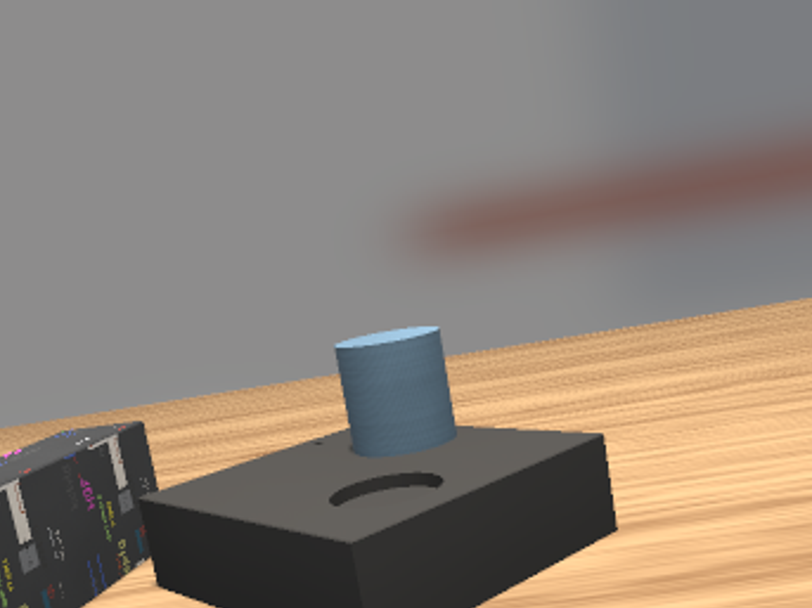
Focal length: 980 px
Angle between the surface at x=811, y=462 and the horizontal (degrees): 0°
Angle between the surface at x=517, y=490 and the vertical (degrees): 0°
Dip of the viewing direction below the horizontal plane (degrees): 4°
